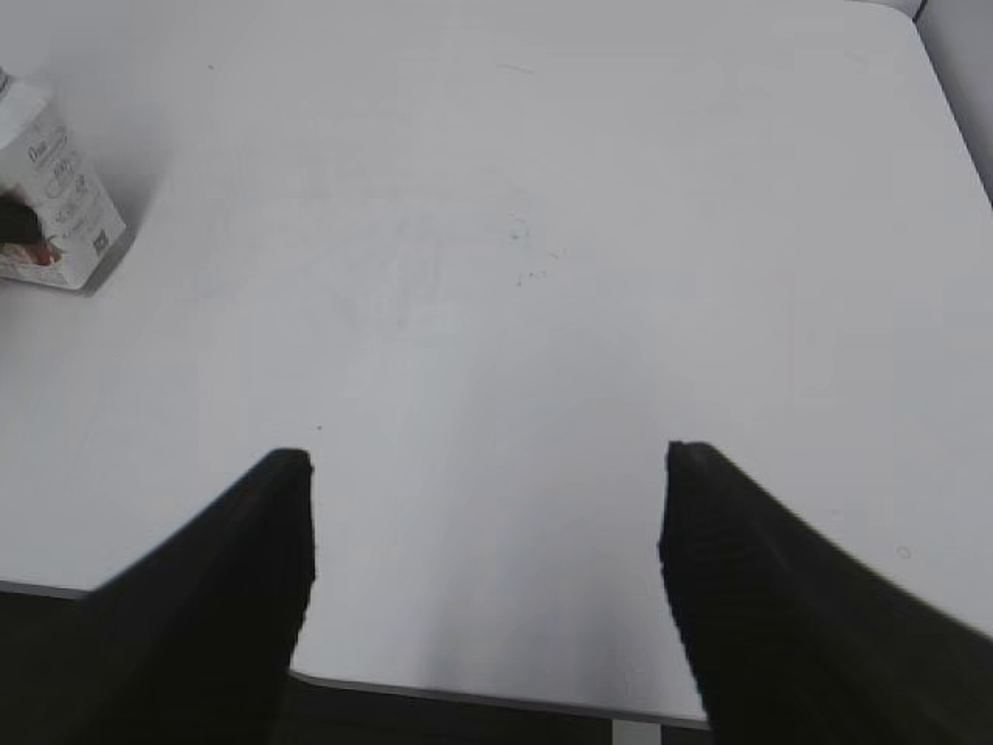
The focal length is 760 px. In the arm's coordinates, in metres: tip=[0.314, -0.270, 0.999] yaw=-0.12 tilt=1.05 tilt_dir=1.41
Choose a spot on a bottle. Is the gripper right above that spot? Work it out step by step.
Bottle: pixel (55, 194)
Going straight down, the gripper lands at: (452, 742)
Offset right in the picture ≈ -0.211 m
Offset up in the picture ≈ 0.252 m
Picture right, in the arm's axes = (cos(yaw), sin(yaw)) = (cos(-0.12), sin(-0.12)) = (0.993, -0.120)
Picture up, in the arm's axes = (-sin(yaw), cos(yaw)) = (0.120, 0.993)
Move = offset right × picture right + offset up × picture up = -0.211 × (0.993, -0.120) + 0.252 × (0.120, 0.993) = (-0.179, 0.276) m
New position = tip + move = (0.314, -0.270) + (-0.179, 0.276) = (0.135, 0.006) m
Length of the move = √((-0.179)² + 0.276²) = 0.329 m
Lined up (within 0.02 m)? 0.329 ≥ 0.02, so no
